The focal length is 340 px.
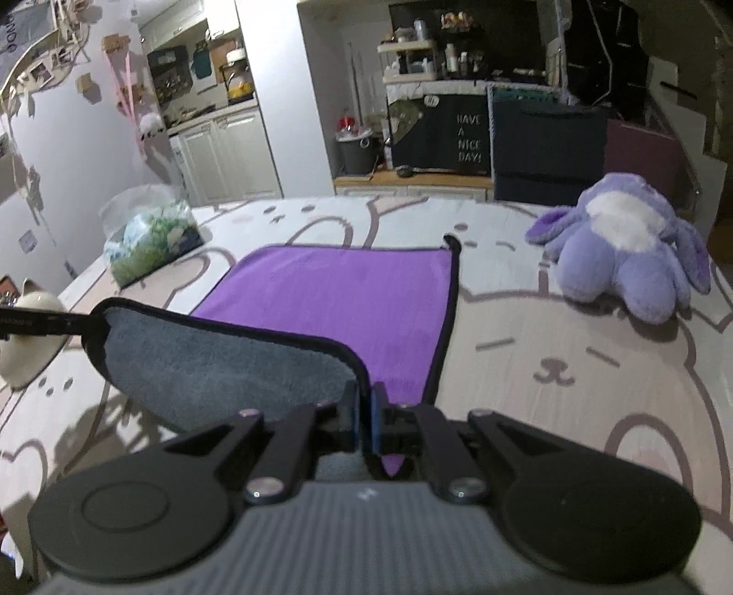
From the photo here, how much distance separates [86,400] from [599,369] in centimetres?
53.1

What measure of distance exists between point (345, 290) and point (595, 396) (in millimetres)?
263

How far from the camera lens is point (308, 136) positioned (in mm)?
1991

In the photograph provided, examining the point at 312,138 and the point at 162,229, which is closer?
the point at 162,229

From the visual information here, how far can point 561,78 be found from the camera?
1.25 metres

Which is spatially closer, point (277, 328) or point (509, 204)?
point (277, 328)

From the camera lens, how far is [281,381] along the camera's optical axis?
16.8cm

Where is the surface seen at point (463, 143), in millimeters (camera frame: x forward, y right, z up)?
(1775, 567, 985)

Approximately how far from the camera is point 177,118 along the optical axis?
8.248 ft

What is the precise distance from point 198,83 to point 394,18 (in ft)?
6.32

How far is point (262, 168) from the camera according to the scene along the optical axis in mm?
2292

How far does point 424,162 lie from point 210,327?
204.8 cm

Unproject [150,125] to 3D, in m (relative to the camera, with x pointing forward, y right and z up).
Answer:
(0.891, -0.766, 0.656)

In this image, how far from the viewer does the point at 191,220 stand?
1.661 ft

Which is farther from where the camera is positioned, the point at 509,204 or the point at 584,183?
the point at 584,183

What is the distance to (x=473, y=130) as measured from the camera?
1.70m

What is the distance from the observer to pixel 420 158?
194.4 centimetres

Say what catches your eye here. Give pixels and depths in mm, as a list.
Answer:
- towel [330,302]: 349 mm
- plush toy [628,247]: 250 mm
